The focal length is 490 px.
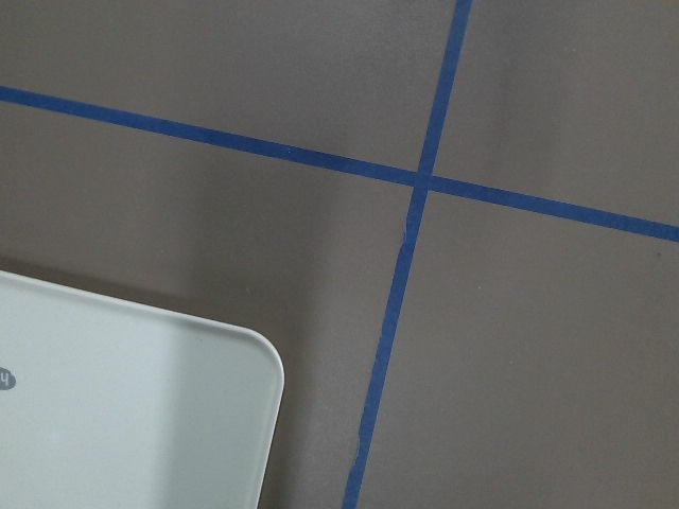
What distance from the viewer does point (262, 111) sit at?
0.33 m

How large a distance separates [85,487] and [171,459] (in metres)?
0.07

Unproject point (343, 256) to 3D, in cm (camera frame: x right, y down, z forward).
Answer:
(0.2, 0.2, 33.8)

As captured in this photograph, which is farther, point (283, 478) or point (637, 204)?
point (283, 478)

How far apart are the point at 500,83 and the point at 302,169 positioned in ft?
0.47

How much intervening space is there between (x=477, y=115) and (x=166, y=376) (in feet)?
0.92

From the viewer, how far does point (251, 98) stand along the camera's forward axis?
334mm

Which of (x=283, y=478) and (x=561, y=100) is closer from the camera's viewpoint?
(x=561, y=100)

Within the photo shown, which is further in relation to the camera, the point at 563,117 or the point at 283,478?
the point at 283,478

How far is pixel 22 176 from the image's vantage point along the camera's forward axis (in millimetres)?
344

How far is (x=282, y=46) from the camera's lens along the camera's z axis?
1.087ft

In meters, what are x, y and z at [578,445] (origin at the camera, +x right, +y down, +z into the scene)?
(0.165, 0.134, 0.338)

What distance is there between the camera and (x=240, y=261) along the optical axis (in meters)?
0.34

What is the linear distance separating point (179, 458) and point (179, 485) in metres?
0.02

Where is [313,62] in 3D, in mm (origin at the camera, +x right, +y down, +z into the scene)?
(-18, -129, 331)

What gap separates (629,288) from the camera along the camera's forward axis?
330 mm

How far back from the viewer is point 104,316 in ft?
1.13

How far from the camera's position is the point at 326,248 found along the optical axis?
338 mm

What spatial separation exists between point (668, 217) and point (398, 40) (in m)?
0.22

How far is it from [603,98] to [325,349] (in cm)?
25.2

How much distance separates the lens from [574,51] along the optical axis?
323 millimetres
